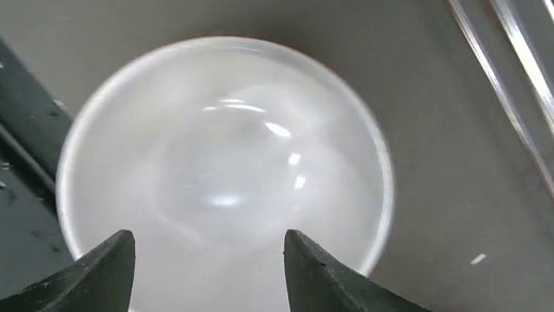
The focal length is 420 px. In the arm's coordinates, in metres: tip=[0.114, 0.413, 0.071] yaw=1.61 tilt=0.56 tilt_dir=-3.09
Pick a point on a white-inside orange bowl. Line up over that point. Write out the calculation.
White-inside orange bowl: at (225, 179)
Going straight down, the gripper lands at: (211, 189)
Gap right in the picture ~ 0.006 m
Gap up in the picture ~ 0.005 m
Picture right, in the arm's axes = (cos(yaw), sin(yaw)) = (cos(1.61), sin(1.61)) = (-0.039, 0.999)
Picture up, in the arm's axes = (-sin(yaw), cos(yaw)) = (-0.999, -0.039)
Move = gap right * picture right + gap up * picture up = 0.006 * (-0.039, 0.999) + 0.005 * (-0.999, -0.039) = (-0.005, 0.006) m
Target = tip + move = (0.114, 0.413) + (-0.005, 0.006) = (0.109, 0.419) m
Distance to move = sqrt((-0.005)**2 + 0.006**2) = 0.008 m
Already lined up (within 0.02 m)? 0.008 < 0.02, so yes
